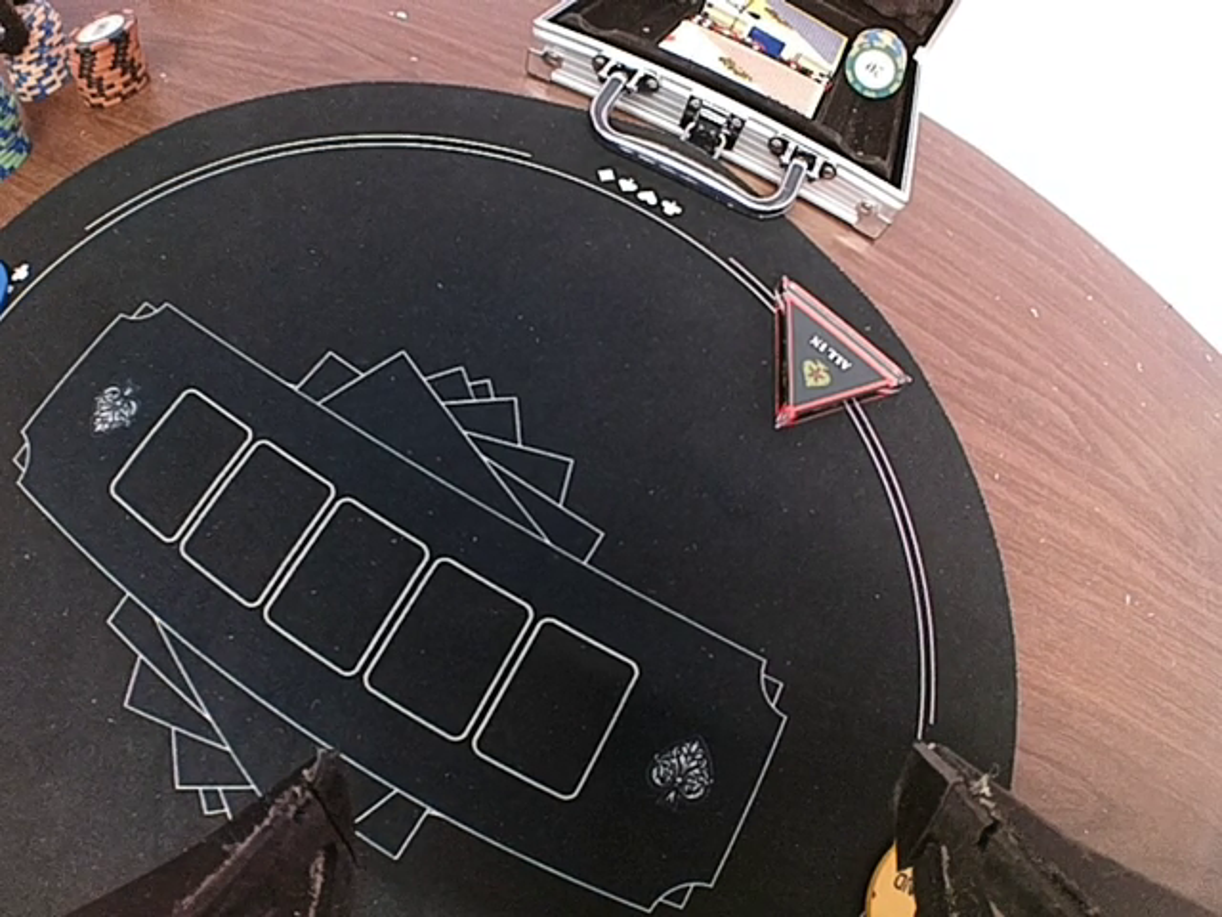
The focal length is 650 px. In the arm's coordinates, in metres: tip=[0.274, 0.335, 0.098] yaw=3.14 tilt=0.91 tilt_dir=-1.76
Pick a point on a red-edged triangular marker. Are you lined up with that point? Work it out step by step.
Red-edged triangular marker: at (829, 367)
Spot straight below the gripper: (564, 783)
Offset right in the image ≈ 0.102 m
Offset up in the image ≈ 0.148 m
Image right, in the arm's axes = (cos(yaw), sin(yaw)) = (cos(3.14), sin(3.14)) = (-1.000, 0.002)
Image up, in the arm's axes = (-sin(yaw), cos(yaw)) = (-0.002, -1.000)
Move = offset right × image right + offset up × image up = 0.102 × (-1.000, 0.002) + 0.148 × (-0.002, -1.000) = (-0.102, -0.148) m
Target = tip + move = (0.274, 0.335) + (-0.102, -0.148) = (0.172, 0.187) m
Distance to move = √((-0.102)² + (-0.148)²) = 0.180 m
Lined up (within 0.02 m)? 0.180 ≥ 0.02, so no
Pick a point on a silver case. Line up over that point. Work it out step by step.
Silver case: at (860, 199)
Spot straight below the gripper: (564, 783)
Offset right in the image ≈ 0.137 m
Offset up in the image ≈ 0.247 m
Image right, in the arm's axes = (cos(yaw), sin(yaw)) = (cos(3.14), sin(3.14)) = (-1.000, 0.002)
Image up, in the arm's axes = (-sin(yaw), cos(yaw)) = (-0.002, -1.000)
Move = offset right × image right + offset up × image up = 0.137 × (-1.000, 0.002) + 0.247 × (-0.002, -1.000) = (-0.137, -0.247) m
Target = tip + move = (0.274, 0.335) + (-0.137, -0.247) = (0.137, 0.088) m
Distance to move = √((-0.137)² + (-0.247)²) = 0.282 m
Lined up already (within 0.02 m)? 0.282 ≥ 0.02, so no
